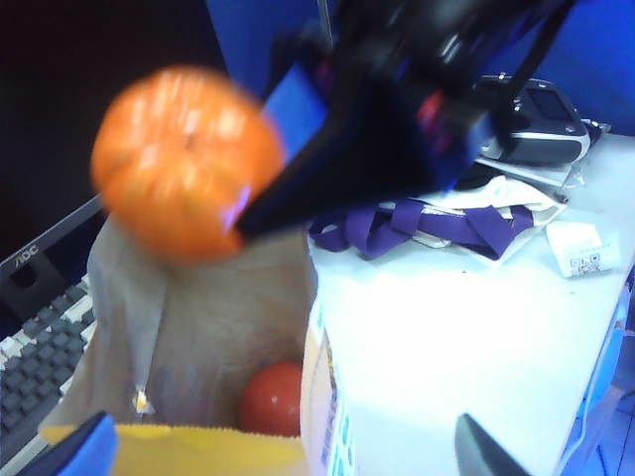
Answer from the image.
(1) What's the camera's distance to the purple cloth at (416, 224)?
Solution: ~21.8 inches
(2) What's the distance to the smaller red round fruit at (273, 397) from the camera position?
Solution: ~14.2 inches
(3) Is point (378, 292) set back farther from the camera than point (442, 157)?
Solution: yep
